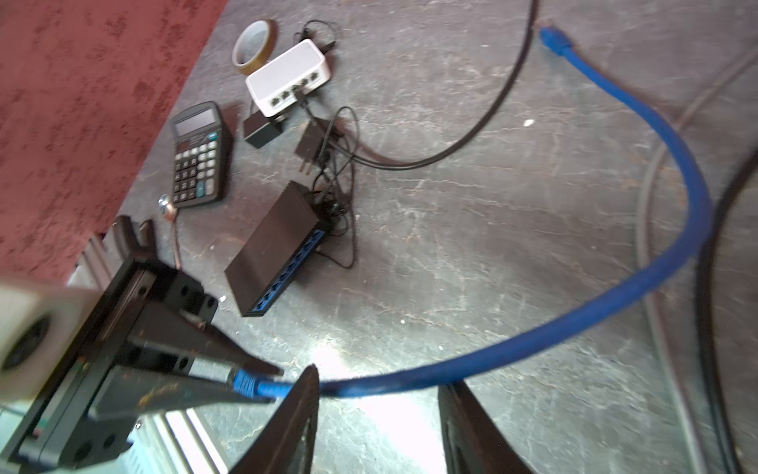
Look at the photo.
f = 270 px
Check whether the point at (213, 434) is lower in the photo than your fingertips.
yep
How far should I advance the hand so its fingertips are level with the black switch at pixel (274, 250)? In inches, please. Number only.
7.5
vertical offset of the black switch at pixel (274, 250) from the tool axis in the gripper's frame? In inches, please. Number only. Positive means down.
2.5
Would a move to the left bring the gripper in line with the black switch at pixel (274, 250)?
yep
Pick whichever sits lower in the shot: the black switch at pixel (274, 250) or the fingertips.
the fingertips
